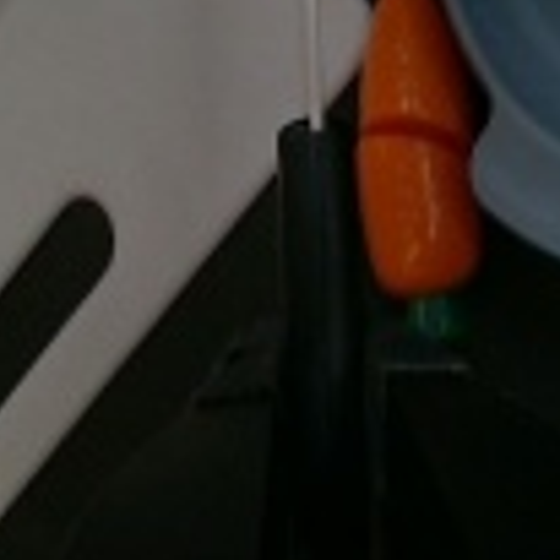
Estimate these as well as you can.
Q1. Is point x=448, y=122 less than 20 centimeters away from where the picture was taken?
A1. Nope.

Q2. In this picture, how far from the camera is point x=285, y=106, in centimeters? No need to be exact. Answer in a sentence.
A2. The camera sees point x=285, y=106 at a depth of 28 centimeters.

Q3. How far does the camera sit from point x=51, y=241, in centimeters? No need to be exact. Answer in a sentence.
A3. From the viewpoint of this photo, point x=51, y=241 is 29 centimeters away.

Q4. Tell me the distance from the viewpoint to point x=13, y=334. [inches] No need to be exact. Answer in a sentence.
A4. The camera is separated from point x=13, y=334 by 12 inches.

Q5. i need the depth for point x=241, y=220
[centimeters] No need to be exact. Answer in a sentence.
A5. In camera coordinates, point x=241, y=220 has a depth of 28 centimeters.

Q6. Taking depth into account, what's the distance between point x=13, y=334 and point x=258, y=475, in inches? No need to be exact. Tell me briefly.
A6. Straight-line distance, point x=13, y=334 to point x=258, y=475: 9 inches.

